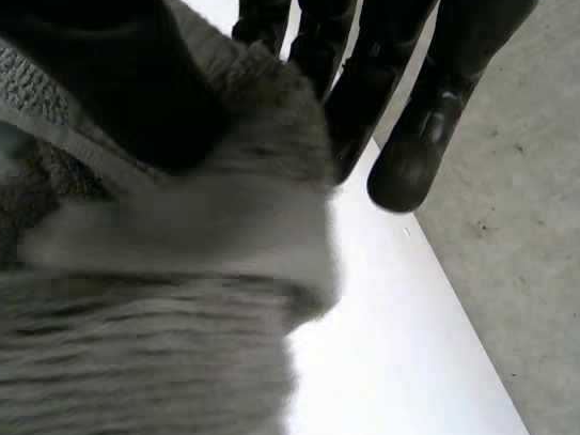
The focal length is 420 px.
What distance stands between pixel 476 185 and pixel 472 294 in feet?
0.503

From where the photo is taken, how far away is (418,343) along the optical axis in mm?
430

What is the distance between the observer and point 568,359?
53.7 cm

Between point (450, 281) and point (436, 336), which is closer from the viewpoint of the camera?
point (436, 336)

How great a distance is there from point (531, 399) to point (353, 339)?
1.179ft

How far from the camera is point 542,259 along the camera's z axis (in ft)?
1.834

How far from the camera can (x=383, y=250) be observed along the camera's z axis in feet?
1.563

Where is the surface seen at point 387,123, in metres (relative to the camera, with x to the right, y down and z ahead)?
(0.157, -0.152, 0.685)

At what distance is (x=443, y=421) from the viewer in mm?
398

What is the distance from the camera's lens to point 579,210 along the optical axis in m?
0.541

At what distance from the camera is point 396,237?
0.533m

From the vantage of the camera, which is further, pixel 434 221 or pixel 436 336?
pixel 434 221

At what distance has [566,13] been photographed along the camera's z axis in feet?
1.851

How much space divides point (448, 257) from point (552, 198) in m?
0.152

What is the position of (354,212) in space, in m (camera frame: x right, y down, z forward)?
(0.069, -0.006, 0.458)

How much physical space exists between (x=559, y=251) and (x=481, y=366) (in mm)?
176

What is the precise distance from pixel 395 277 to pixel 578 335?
26.0cm

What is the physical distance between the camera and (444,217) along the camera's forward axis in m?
0.627

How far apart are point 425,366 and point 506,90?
40.6 centimetres

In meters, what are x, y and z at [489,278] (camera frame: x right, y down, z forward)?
(0.273, 0.083, 0.590)
